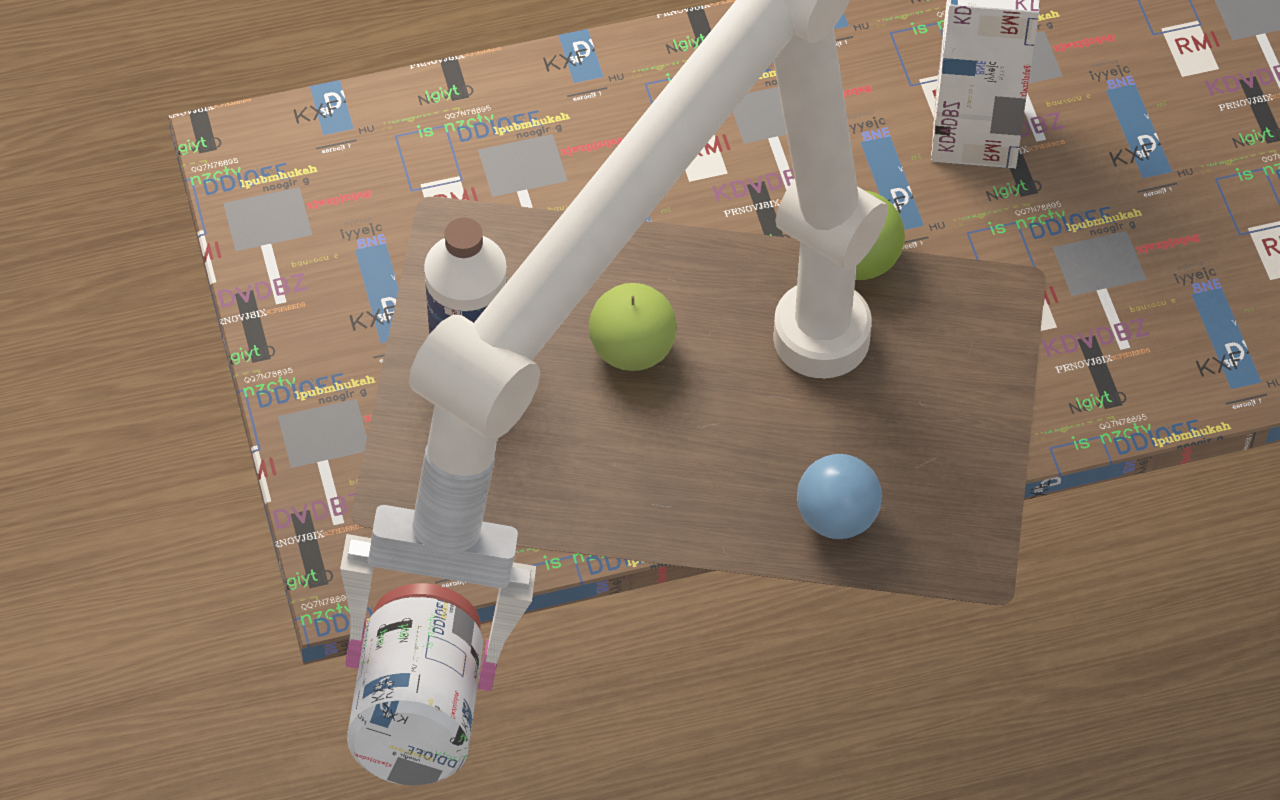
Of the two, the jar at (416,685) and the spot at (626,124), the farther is the spot at (626,124).
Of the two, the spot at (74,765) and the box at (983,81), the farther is the spot at (74,765).
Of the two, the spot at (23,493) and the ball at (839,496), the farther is the spot at (23,493).
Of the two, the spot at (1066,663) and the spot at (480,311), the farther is the spot at (1066,663).
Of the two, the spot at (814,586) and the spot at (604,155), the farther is the spot at (814,586).
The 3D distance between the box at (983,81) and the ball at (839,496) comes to 0.4 m.
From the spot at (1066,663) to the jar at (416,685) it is 1.3 m.
